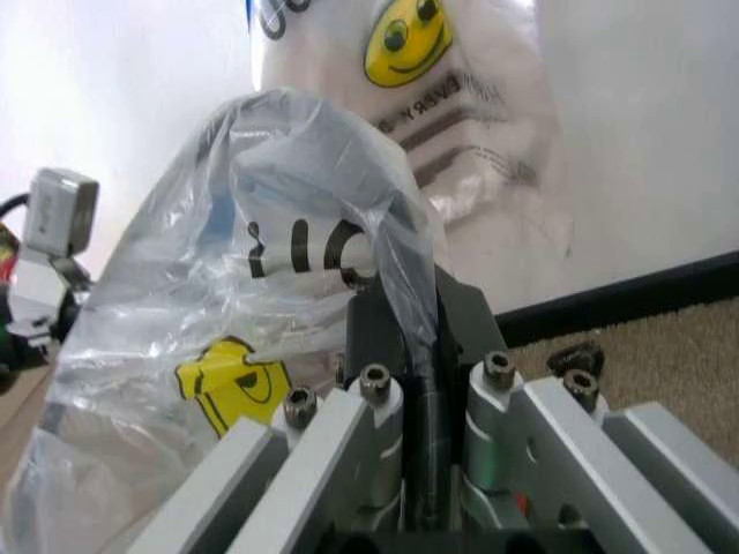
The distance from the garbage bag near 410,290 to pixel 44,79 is 63.0 centimetres.
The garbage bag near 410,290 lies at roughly 11.4 centimetres from the camera.
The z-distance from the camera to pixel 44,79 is 50.3 centimetres.
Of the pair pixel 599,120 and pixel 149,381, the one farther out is pixel 599,120.
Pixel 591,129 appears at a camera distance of 37.9 centimetres.
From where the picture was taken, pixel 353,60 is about 37.6 centimetres away.
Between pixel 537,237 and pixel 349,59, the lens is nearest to pixel 349,59.
